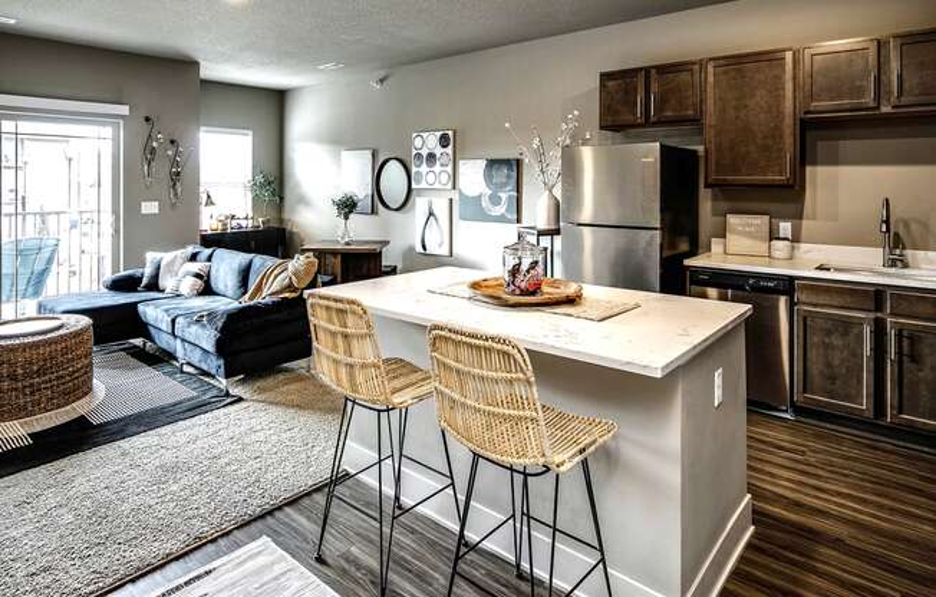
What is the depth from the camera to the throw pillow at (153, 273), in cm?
579.3
